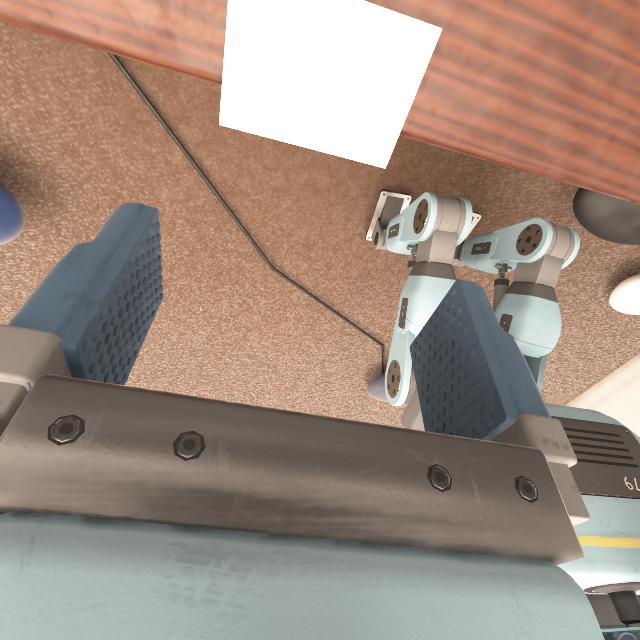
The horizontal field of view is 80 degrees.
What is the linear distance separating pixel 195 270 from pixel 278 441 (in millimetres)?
1768

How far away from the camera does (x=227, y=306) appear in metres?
1.896

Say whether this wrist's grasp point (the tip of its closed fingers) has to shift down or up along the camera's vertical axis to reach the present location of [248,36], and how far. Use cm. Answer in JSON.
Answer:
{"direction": "up", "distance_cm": 37.0}

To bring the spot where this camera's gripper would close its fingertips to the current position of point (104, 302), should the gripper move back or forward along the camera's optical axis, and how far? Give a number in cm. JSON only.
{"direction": "back", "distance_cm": 4.8}

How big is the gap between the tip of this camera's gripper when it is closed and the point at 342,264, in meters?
1.608

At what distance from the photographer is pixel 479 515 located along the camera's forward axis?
6.4cm

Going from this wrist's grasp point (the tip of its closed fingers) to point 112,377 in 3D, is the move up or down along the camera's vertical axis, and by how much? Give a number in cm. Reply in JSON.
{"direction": "down", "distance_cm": 2.6}

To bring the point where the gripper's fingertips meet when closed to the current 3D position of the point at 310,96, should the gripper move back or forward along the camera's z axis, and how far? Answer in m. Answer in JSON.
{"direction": "forward", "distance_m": 0.433}

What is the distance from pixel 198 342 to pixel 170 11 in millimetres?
1755

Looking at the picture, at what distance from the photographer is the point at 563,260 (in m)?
1.074

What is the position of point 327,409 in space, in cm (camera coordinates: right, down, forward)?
(5.3, 63.0, 266.4)

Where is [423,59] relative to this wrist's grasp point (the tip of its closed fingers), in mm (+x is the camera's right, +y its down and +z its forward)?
(151, -356, 402)

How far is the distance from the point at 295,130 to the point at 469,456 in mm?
623

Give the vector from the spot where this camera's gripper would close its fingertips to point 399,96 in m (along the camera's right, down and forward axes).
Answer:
(0.124, -0.324, 0.436)

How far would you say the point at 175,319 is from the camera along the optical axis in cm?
195.6

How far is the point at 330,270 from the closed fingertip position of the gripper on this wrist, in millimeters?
1626

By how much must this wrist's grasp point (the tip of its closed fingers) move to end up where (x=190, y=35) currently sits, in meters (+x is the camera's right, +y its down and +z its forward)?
(-0.169, -0.372, 0.378)

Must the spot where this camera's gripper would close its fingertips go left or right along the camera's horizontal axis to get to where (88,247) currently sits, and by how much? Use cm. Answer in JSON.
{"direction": "left", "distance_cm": 5.0}

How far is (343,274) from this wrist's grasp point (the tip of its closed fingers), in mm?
1646

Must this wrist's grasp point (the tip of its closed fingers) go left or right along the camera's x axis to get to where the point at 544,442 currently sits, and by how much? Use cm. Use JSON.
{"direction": "right", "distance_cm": 5.6}
